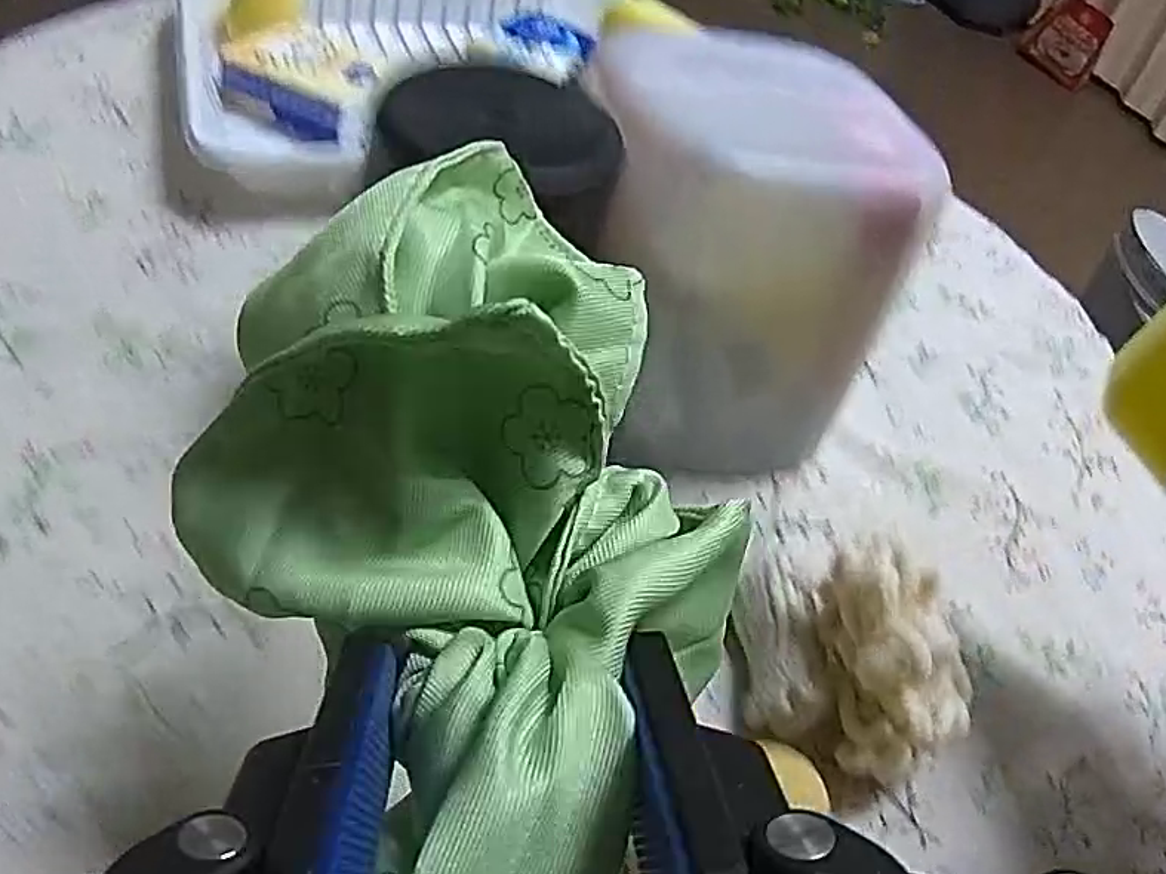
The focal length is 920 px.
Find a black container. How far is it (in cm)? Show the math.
Pixel: (560, 137)
Edge pixels: (382, 103), (614, 182)
Size in the image = sqrt((614 - 382)**2 + (182 - 103)**2) = 245 px
Real size ~ 6.2 cm
Depth = focal length * real size / size in the image = 920 * 6.2 / 245 = 23.3 cm
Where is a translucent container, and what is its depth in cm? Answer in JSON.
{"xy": [774, 209], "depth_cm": 23.6}
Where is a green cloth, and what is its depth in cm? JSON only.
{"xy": [403, 464], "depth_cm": 12.5}
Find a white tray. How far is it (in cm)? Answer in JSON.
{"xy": [403, 15], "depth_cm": 48.7}
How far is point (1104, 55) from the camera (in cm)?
237.8
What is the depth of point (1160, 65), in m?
2.20
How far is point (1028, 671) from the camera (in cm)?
28.7
